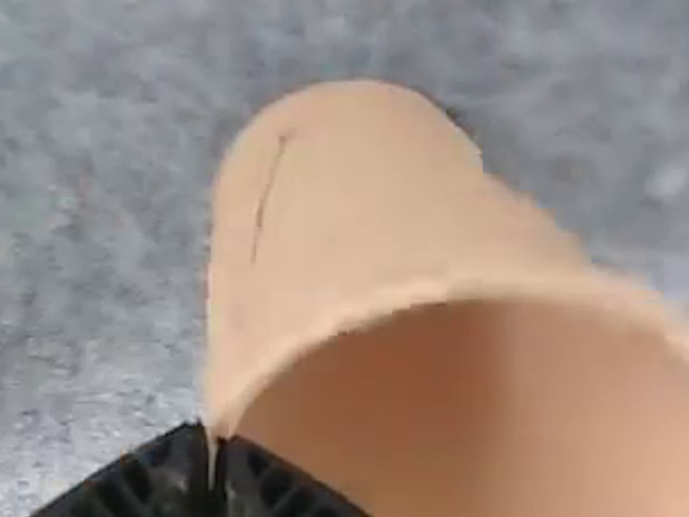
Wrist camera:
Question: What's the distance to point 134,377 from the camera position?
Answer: Approx. 225 millimeters

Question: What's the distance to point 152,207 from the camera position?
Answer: Approx. 209 millimeters

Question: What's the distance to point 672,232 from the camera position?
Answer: Approx. 215 millimeters

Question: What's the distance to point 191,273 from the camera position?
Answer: Approx. 215 millimeters

